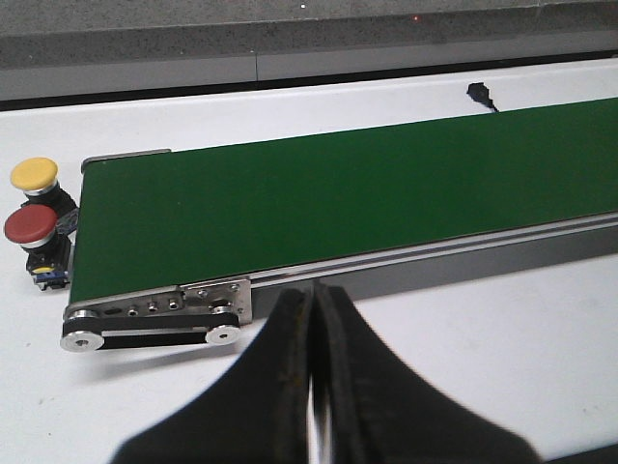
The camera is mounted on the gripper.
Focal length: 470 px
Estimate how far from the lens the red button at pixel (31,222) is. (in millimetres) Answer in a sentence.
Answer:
The depth of the red button at pixel (31,222) is 381 mm.
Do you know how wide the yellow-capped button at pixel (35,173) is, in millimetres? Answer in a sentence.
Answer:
Side to side, the width of the yellow-capped button at pixel (35,173) is about 38 mm.
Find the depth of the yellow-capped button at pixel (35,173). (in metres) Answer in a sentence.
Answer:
The yellow-capped button at pixel (35,173) appears at a camera distance of 0.417 m.
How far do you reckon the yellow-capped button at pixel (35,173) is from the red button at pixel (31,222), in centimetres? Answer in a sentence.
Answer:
The 3D distance between the yellow-capped button at pixel (35,173) and the red button at pixel (31,222) comes to 5.9 cm.
